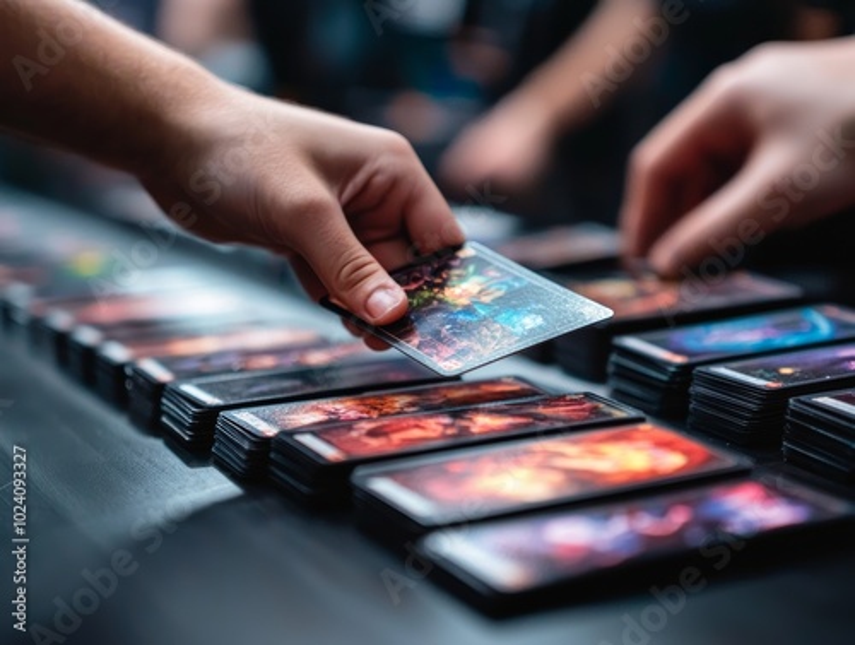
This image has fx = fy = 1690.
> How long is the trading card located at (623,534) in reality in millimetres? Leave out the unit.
97
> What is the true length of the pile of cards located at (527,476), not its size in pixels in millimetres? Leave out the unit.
96
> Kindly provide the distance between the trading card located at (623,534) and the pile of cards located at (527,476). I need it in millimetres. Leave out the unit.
34
